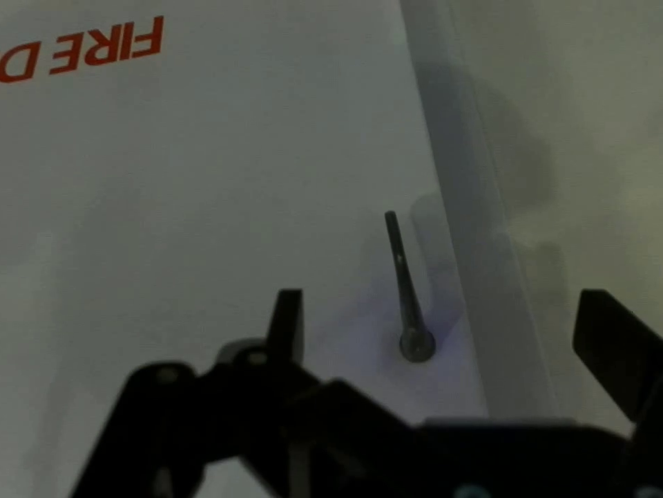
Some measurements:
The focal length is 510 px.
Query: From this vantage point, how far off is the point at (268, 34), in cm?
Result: 31.8 centimeters.
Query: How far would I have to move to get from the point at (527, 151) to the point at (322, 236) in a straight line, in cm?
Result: 19.2 centimeters.
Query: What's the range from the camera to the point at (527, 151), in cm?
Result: 36.3 centimeters.
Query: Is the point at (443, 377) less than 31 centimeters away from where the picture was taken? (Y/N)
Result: Y.
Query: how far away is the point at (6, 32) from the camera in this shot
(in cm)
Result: 36.2 centimeters.
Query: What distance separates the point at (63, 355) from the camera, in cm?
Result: 26.0 centimeters.
